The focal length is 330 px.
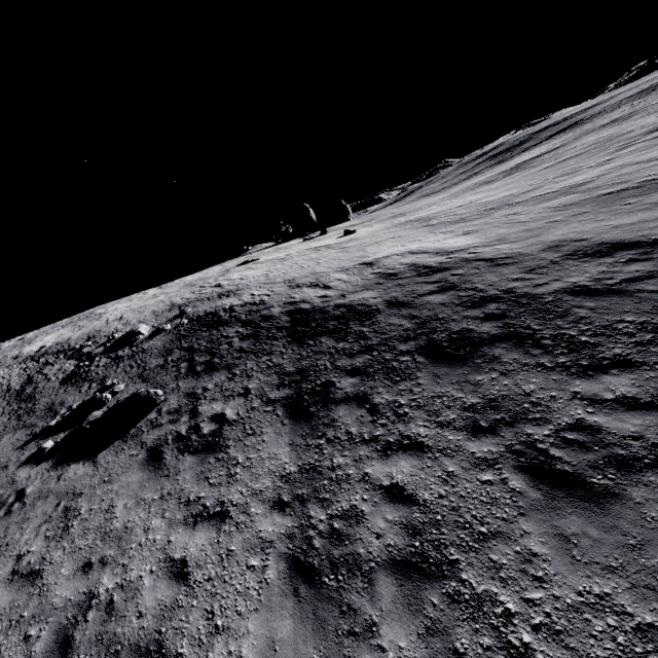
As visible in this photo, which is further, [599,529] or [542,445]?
[542,445]

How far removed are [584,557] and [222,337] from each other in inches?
547

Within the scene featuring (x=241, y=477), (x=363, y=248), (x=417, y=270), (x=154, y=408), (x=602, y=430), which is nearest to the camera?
(x=602, y=430)

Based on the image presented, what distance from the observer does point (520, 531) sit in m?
4.47

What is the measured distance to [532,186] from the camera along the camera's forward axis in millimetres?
24188

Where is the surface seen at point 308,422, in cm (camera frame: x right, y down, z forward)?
(-51, 235, 831)

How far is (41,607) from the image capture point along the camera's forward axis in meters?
6.12

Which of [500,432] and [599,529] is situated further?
[500,432]

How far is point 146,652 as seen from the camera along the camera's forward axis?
16.0 feet

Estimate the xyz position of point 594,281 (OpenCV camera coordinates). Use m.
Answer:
(7.11, -1.28, 8.80)

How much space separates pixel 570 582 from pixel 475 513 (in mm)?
1250

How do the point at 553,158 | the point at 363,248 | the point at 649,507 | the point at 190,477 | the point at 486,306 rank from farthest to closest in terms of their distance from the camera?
the point at 553,158 → the point at 363,248 → the point at 486,306 → the point at 190,477 → the point at 649,507

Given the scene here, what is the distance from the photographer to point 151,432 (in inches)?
400

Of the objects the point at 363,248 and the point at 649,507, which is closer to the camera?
the point at 649,507

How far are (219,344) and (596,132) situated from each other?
50.8 m

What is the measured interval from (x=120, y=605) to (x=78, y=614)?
0.85 m

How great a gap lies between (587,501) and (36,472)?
13.8 meters

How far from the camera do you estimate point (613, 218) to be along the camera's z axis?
12.0 meters

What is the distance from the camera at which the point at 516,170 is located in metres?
41.3

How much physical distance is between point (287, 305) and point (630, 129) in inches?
1465

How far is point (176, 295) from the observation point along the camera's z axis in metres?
25.5

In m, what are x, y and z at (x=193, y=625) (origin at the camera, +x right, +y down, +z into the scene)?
(-2.05, 4.50, 4.99)

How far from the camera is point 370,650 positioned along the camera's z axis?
158 inches
